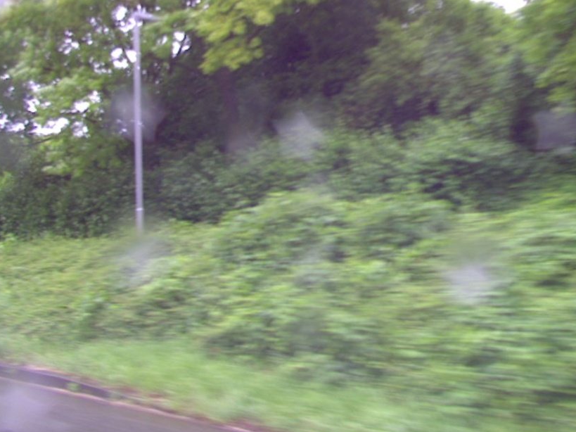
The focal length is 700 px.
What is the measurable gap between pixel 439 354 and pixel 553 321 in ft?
3.45

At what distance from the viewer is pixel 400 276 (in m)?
7.22

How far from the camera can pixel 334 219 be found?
9303mm

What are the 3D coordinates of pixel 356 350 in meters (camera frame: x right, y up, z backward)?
(0.65, -1.24, -6.60)

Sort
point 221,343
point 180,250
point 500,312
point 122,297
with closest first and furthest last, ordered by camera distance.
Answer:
point 500,312, point 221,343, point 122,297, point 180,250

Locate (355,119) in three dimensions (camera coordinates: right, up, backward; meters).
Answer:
(1.87, 2.55, -19.28)

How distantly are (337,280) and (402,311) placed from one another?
1.42 m

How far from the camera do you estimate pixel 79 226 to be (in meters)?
23.1

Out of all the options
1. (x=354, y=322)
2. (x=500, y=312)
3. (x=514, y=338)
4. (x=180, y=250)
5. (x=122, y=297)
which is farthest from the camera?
(x=180, y=250)

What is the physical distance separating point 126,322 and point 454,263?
15.2 ft

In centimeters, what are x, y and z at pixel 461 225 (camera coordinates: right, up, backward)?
(228, -12, -911)

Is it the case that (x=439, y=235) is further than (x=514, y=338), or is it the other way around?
(x=439, y=235)

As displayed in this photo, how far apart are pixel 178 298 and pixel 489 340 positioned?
17.0 feet

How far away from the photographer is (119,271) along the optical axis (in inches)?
436

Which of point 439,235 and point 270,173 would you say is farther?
point 270,173

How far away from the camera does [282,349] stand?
7284mm

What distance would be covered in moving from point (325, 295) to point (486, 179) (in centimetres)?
711

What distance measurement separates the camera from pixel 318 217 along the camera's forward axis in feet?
30.8

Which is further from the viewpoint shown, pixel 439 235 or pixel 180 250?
pixel 180 250

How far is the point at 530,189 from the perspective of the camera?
46.7ft

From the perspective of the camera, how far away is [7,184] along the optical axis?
30.2 metres

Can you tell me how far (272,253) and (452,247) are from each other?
2346 millimetres

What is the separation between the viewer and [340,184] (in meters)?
15.6
